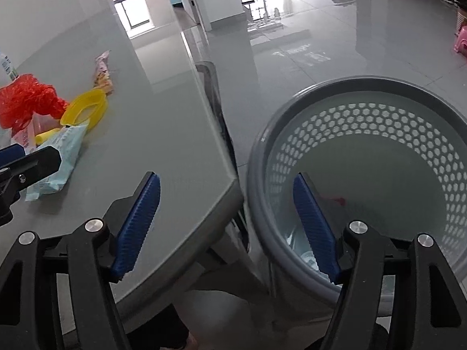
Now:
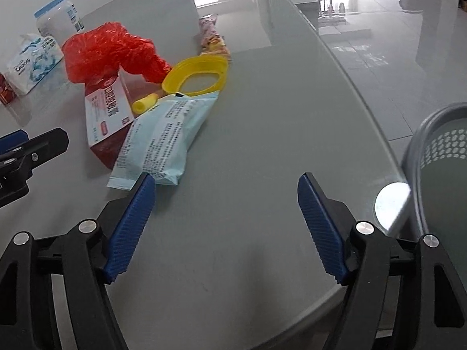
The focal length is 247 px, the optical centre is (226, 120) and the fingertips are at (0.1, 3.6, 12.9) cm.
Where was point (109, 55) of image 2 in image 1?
[23, 103]
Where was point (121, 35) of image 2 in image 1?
[31, 84]
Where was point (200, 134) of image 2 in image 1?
[82, 153]
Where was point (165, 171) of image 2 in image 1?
[50, 182]
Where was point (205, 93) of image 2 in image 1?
[83, 121]
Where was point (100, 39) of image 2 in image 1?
[16, 90]
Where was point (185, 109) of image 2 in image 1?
[64, 136]
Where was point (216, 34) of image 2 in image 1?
[103, 70]
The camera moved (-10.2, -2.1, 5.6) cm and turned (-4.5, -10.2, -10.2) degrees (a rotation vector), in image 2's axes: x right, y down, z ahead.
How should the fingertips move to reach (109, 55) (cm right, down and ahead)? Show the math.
Same point in image 1: (23, 103)
Lens distortion: too large to triangulate
Depth ≈ 27.8 cm
Right of the camera ≈ -14.7 cm
Down from the camera ≈ -8.1 cm
From the fingertips = (right, down, depth) - fingertips = (-14.7, -8.1, 27.8) - (0.1, 3.6, 12.9) = (-14.8, -11.7, 14.9) cm
Would the fingertips close on that exact spot? no
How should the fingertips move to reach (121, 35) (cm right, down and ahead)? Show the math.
Same point in image 1: (31, 84)
Lens distortion: too large to triangulate
Depth ≈ 29.4 cm
Right of the camera ≈ -14.0 cm
Down from the camera ≈ -11.4 cm
From the fingertips = (right, down, depth) - fingertips = (-14.0, -11.4, 29.4) - (0.1, 3.6, 12.9) = (-14.1, -15.0, 16.5) cm
Would the fingertips close on that exact spot? no
